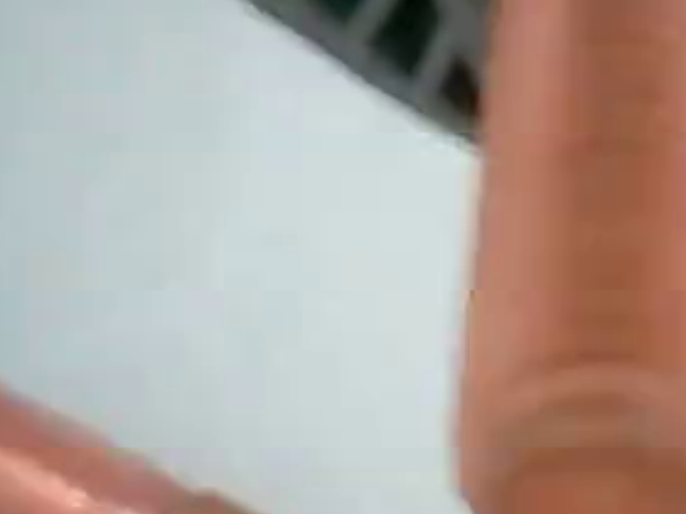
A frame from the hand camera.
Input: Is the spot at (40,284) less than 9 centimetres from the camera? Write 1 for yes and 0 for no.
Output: 0
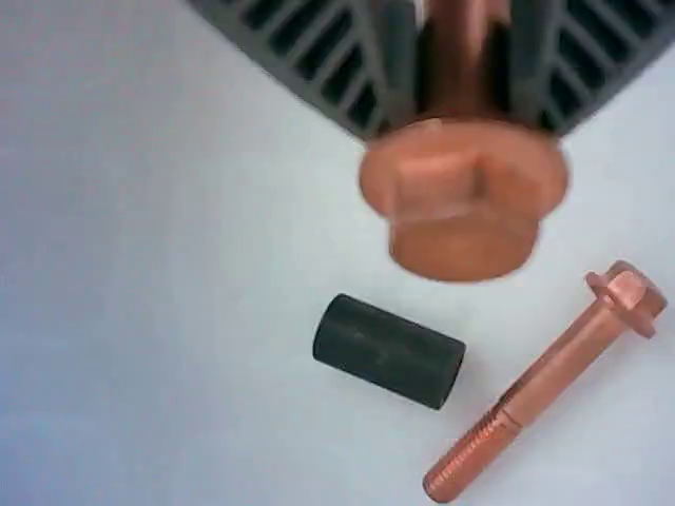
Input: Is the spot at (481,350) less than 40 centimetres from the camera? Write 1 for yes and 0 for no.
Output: 1
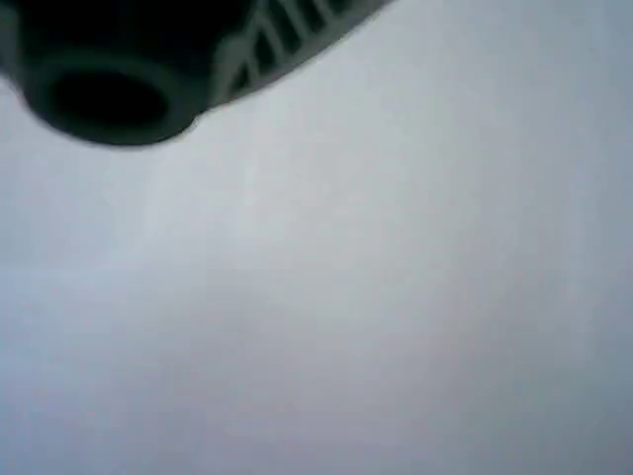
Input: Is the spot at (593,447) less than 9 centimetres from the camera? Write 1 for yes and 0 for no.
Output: 0
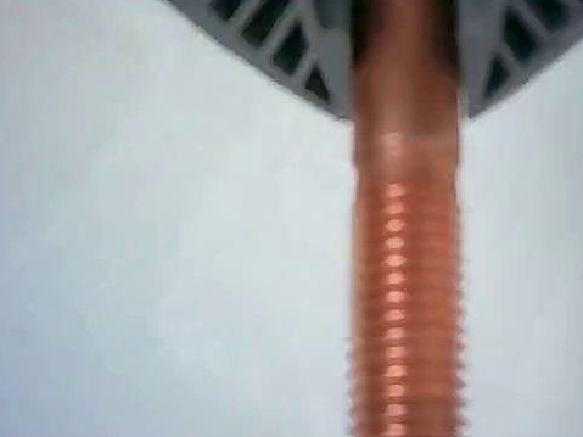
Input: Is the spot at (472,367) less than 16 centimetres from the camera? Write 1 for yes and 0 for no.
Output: 0
